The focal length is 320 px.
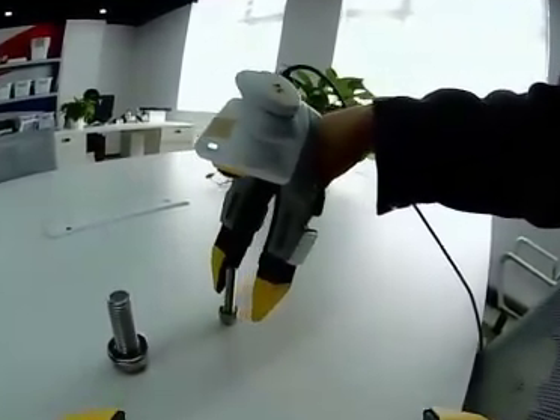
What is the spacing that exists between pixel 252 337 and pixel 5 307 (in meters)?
0.281

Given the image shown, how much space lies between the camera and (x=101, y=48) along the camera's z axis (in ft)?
13.386

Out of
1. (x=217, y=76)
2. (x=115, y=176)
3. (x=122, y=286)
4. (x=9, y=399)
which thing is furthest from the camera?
(x=217, y=76)

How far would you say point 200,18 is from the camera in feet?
12.158

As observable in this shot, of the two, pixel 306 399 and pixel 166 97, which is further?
pixel 166 97

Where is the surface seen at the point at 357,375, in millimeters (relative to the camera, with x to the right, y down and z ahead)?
(71, 143, 248)

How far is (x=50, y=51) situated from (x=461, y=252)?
17.207 ft

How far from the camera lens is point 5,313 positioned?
0.763ft

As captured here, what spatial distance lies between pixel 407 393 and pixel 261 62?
3.540 meters

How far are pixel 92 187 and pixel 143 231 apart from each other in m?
0.346

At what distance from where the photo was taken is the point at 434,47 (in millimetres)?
2135

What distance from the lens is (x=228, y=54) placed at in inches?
138.51

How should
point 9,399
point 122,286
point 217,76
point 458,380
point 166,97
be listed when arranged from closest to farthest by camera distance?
1. point 9,399
2. point 458,380
3. point 122,286
4. point 217,76
5. point 166,97

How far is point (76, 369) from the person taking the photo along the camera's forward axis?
196 mm

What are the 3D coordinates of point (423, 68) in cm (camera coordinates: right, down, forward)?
(114.8, -120.1, 222.9)

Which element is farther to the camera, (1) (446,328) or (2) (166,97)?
(2) (166,97)

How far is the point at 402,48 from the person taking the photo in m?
2.301

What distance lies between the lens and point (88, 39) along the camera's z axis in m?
3.817

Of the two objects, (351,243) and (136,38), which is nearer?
(351,243)

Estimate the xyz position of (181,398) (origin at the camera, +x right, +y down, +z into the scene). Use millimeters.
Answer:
(-74, 137, 197)

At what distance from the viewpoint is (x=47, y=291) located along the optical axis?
287mm

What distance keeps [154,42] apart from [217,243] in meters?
5.194

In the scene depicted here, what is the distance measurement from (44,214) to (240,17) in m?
3.684
